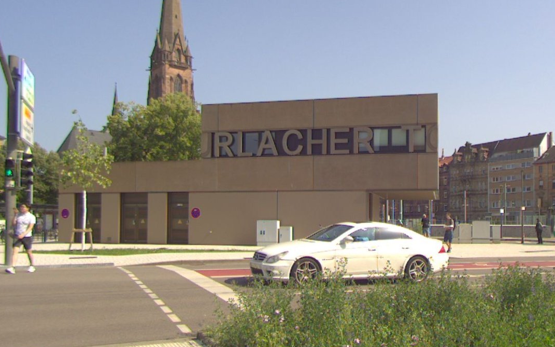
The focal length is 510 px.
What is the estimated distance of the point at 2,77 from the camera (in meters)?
15.6

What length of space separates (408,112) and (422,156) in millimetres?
2317

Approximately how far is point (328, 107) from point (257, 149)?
4416 millimetres

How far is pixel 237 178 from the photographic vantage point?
28256mm

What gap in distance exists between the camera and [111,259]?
1712 centimetres

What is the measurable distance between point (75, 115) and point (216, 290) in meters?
16.0

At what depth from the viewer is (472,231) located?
32.2 meters

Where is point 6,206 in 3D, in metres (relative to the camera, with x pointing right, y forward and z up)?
(-8.20, 16.52, -1.01)

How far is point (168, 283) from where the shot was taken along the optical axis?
10692 mm

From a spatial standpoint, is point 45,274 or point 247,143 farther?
point 247,143

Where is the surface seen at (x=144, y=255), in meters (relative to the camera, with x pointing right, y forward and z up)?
(-4.44, 17.66, -2.69)

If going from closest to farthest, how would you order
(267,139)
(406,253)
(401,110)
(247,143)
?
(406,253) → (401,110) → (267,139) → (247,143)

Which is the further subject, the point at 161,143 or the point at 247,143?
the point at 161,143

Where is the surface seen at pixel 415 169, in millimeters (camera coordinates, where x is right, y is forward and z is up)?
(6982, 25309, 210)

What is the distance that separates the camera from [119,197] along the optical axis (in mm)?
30679

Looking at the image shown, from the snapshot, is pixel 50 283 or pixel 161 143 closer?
pixel 50 283

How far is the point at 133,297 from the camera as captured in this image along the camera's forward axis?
8893 millimetres

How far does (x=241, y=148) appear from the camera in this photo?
28.4 meters

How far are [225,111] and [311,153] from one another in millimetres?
5373

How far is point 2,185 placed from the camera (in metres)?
16.5

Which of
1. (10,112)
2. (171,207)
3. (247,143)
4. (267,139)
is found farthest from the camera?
(247,143)

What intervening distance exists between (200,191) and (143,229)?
4226 millimetres

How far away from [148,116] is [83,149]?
55.6 meters
